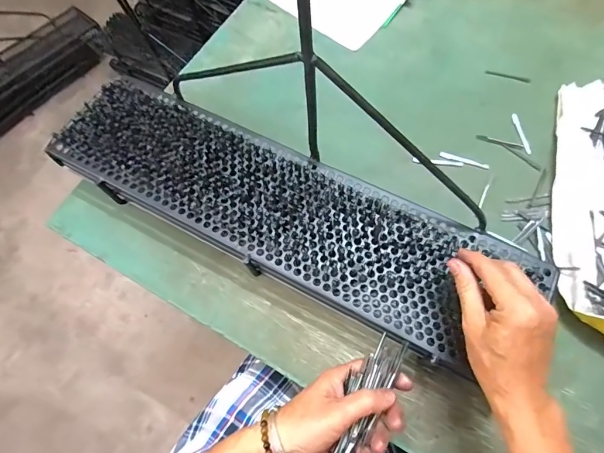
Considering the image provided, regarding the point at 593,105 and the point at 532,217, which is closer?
the point at 532,217

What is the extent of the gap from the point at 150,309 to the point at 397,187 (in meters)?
0.852

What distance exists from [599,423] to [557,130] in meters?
0.376

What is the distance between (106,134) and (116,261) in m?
0.163

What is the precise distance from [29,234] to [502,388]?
4.551 ft

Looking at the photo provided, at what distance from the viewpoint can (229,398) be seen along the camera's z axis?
475 mm

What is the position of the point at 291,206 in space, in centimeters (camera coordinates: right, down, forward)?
(-1.1, -2.3, 42.5)

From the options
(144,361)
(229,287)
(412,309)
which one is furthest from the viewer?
(144,361)

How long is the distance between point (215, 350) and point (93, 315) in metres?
0.363

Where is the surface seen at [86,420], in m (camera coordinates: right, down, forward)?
(-0.587, 0.531, 1.052)

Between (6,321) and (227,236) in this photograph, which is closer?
(227,236)

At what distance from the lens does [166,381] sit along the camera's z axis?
1065 mm

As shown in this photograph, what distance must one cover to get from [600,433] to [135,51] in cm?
154.9

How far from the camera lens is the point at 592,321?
0.398 meters

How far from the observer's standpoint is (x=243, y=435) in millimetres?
309

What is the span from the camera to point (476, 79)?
589 mm

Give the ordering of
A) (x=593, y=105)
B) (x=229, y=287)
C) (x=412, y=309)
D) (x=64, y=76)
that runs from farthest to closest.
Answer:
1. (x=64, y=76)
2. (x=593, y=105)
3. (x=229, y=287)
4. (x=412, y=309)

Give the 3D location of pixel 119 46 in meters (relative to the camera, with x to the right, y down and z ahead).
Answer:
(-0.628, -0.623, 1.327)

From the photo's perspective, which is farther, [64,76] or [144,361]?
[64,76]

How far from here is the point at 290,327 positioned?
446mm

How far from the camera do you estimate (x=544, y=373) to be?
0.914 ft

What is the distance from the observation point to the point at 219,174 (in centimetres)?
45.0

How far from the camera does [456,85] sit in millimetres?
594
